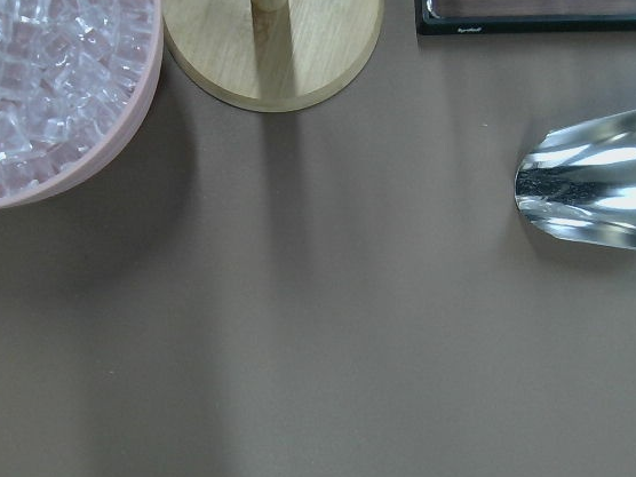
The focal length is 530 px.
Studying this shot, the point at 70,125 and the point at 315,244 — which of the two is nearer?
the point at 70,125

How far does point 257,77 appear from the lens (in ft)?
1.145

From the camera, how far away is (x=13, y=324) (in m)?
0.340

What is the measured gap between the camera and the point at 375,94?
1.193 ft

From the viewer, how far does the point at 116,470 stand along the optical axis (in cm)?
33.8

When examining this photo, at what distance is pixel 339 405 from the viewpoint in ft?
1.144

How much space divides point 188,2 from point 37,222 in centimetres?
17.4

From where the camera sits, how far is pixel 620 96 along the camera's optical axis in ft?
1.223

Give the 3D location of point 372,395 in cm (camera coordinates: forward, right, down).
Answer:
(35.0, 3.6, 10.5)

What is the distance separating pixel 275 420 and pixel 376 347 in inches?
3.26

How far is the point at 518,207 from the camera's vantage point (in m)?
0.362

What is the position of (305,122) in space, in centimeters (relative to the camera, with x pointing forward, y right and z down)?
(36.0, -0.8, -7.8)

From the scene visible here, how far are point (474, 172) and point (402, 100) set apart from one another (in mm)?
70

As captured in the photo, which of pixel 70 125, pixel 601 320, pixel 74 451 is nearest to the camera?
pixel 70 125

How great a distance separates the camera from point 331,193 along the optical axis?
0.357 metres

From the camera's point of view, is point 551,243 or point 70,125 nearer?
point 70,125

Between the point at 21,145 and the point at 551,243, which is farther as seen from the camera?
the point at 551,243

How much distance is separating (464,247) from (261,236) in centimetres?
13.8

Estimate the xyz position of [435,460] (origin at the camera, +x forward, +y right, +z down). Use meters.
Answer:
(0.350, 0.078, 0.148)

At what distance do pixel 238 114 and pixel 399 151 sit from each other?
0.112 meters

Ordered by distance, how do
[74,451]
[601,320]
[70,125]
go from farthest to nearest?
1. [601,320]
2. [74,451]
3. [70,125]

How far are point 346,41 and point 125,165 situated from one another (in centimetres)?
16.8

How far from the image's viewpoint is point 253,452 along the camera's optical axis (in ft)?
1.128
